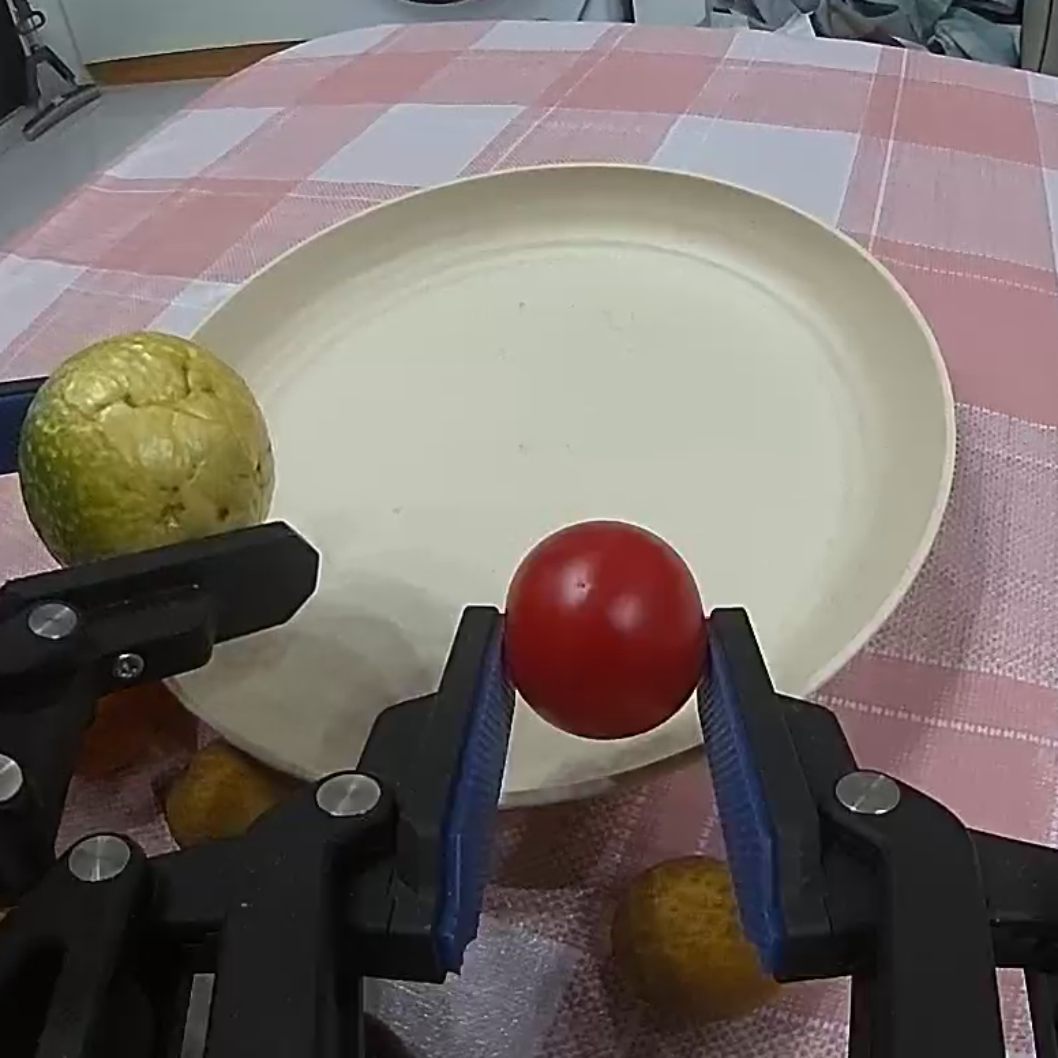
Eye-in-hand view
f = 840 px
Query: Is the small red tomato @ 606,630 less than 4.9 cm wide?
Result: Yes.
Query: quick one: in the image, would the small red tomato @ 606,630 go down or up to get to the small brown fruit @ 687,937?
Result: Down.
